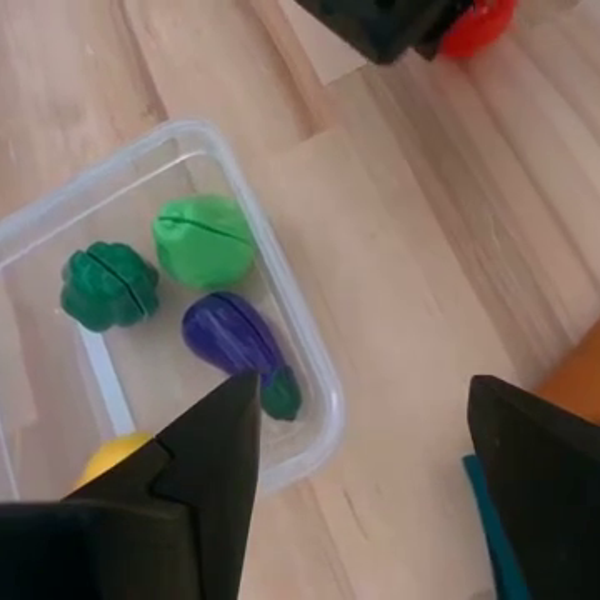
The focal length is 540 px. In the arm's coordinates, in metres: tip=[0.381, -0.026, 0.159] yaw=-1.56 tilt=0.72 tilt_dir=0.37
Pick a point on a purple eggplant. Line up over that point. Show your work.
Purple eggplant: pixel (230, 340)
Where the gripper would land: (431, 442)
Offset right in the image: about -0.086 m
Offset up in the image: about 0.045 m
Image right, in the arm's axes = (cos(yaw), sin(yaw)) = (cos(-1.56), sin(-1.56)) = (0.011, -1.000)
Image up, in the arm's axes = (-sin(yaw), cos(yaw)) = (1.000, 0.011)
Move = offset right * image right + offset up * image up = -0.086 * (0.011, -1.000) + 0.045 * (1.000, 0.011) = (0.044, 0.086) m
Target = tip + move = (0.381, -0.026) + (0.044, 0.086) = (0.425, 0.060) m
Length of the move = sqrt(0.044^2 + 0.086^2) = 0.097 m
Lined up before moving (within 0.02 m)? 0.097 >= 0.02, so no
